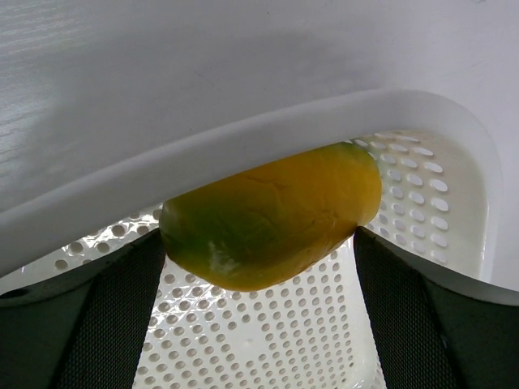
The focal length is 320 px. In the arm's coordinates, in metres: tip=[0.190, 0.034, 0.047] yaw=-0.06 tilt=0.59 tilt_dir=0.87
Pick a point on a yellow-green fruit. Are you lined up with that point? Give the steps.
Yellow-green fruit: pixel (249, 230)
Where the gripper would land: (256, 230)
Gap right in the image ≈ -0.011 m
Gap up in the image ≈ 0.015 m
Image right, in the arm's axes = (cos(yaw), sin(yaw)) = (cos(-0.06), sin(-0.06)) = (0.998, -0.060)
Image up, in the arm's axes = (-sin(yaw), cos(yaw)) = (0.060, 0.998)
Move = gap right × image right + gap up × image up = -0.011 × (0.998, -0.060) + 0.015 × (0.060, 0.998) = (-0.010, 0.016) m
Target = tip + move = (0.190, 0.034) + (-0.010, 0.016) = (0.180, 0.050) m
Distance to move = √((-0.010)² + 0.016²) = 0.019 m
Lined up (within 0.02 m)? 0.019 < 0.02, so yes
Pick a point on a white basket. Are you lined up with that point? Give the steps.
White basket: pixel (300, 332)
Where the gripper would land: (256, 230)
Gap right in the image ≈ 0.053 m
Gap up in the image ≈ -0.131 m
Image right, in the arm's axes = (cos(yaw), sin(yaw)) = (cos(-0.06), sin(-0.06)) = (0.998, -0.060)
Image up, in the arm's axes = (-sin(yaw), cos(yaw)) = (0.060, 0.998)
Move = gap right × image right + gap up × image up = 0.053 × (0.998, -0.060) + (-0.131) × (0.060, 0.998) = (0.045, -0.134) m
Target = tip + move = (0.190, 0.034) + (0.045, -0.134) = (0.235, -0.100) m
Distance to move = √(0.045² + (-0.134)²) = 0.141 m
Lined up (within 0.02 m)? 0.141 ≥ 0.02, so no
